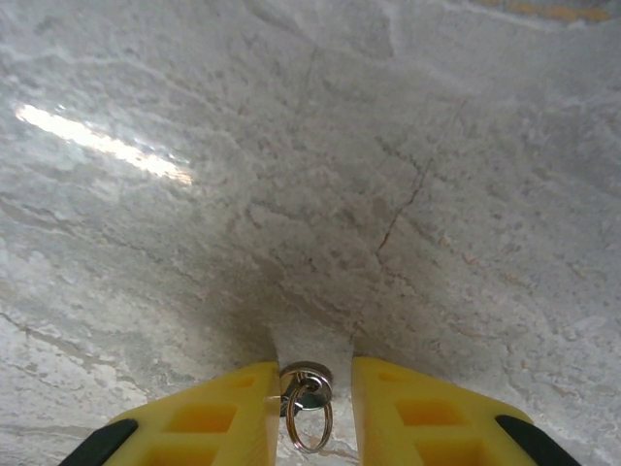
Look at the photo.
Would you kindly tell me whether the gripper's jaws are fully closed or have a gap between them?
The jaws are apart, with a gap between them.
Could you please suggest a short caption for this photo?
Metal ring between gripper fingers
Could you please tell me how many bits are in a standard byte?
Eight bits
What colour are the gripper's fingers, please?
Yellow with black parts
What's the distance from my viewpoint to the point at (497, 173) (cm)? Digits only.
6.8
